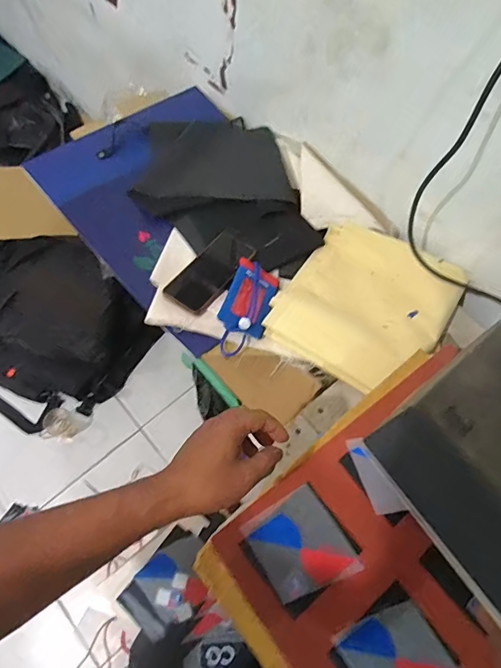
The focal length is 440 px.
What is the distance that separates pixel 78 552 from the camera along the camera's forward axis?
0.321m

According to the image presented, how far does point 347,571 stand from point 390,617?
57mm

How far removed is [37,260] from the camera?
52.15 inches

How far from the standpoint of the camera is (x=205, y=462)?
14.96 inches

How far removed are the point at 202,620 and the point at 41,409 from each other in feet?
2.990

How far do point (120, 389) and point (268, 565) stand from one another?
95.1 cm

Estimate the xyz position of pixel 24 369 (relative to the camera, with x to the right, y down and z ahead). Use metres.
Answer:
(-0.651, 0.102, 1.270)

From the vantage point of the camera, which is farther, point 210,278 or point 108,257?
point 108,257

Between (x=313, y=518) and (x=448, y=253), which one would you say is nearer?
(x=313, y=518)

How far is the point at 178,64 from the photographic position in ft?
3.326

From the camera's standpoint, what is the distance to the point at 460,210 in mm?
681

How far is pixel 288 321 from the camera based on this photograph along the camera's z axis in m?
0.684

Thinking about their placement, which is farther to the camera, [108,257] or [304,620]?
[108,257]

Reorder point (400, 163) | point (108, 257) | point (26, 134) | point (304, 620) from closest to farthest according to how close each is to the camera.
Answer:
1. point (304, 620)
2. point (400, 163)
3. point (108, 257)
4. point (26, 134)

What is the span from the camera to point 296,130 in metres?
0.856

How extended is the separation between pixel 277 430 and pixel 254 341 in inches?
10.35

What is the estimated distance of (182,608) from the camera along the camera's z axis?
560 mm

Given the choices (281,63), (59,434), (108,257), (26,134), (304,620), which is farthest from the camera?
(26,134)

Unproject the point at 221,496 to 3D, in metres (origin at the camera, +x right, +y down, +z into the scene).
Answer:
(-0.025, 0.136, 0.370)

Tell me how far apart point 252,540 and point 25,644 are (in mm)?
896

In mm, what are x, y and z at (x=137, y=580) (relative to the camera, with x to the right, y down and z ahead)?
(-147, 319, 572)

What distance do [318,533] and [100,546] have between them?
24.2cm

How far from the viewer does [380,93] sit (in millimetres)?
680
